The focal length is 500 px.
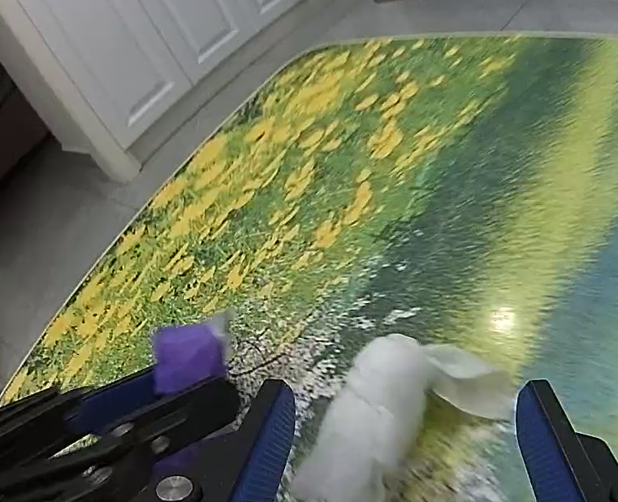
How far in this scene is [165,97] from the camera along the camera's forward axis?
176.6 centimetres

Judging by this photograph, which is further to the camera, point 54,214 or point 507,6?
point 54,214

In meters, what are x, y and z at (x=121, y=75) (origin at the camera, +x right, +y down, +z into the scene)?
(-0.686, -0.611, 1.621)

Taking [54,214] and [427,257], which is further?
[54,214]

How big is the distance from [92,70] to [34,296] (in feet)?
2.61

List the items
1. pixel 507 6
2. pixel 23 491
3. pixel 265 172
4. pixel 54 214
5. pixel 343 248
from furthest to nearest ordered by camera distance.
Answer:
pixel 54 214 > pixel 507 6 > pixel 265 172 > pixel 343 248 > pixel 23 491

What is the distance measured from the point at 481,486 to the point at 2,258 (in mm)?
2500

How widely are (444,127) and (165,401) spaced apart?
0.20 metres

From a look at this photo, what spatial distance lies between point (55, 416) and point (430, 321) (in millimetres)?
157

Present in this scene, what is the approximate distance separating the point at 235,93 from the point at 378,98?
1.63m

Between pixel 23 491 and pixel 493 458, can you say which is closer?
pixel 23 491

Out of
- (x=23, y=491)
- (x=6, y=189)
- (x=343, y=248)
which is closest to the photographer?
(x=23, y=491)

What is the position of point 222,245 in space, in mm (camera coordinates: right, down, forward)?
(-50, -3, 287)

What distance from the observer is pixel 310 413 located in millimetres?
183

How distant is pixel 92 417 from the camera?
0.19m

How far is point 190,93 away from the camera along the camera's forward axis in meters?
1.83

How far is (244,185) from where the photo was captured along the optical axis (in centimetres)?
32.3

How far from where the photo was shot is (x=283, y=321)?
22.3 centimetres

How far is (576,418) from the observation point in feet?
0.43

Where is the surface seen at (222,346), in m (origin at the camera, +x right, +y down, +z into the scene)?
(-0.033, 0.035, 0.183)

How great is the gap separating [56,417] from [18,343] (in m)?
1.55

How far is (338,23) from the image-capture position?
74.74 inches

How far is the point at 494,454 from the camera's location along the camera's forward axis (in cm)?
13.8
